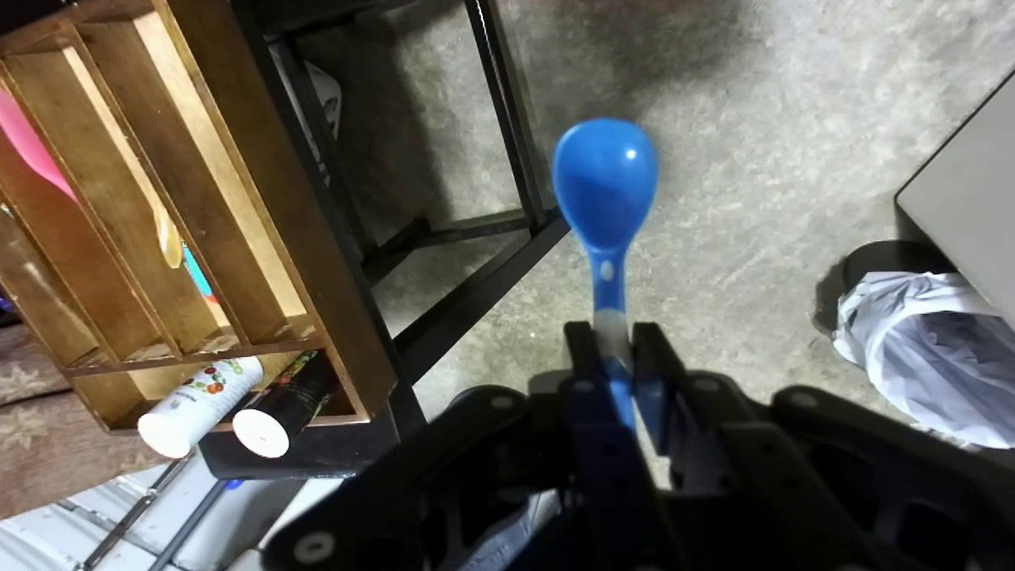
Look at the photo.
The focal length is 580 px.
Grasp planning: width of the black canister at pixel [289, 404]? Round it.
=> Something like 4 cm.
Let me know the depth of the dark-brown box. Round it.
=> Estimated at 38 cm.
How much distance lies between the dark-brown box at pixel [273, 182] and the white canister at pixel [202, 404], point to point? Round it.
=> Roughly 19 cm.
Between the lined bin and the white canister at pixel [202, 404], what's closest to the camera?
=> It's the white canister.
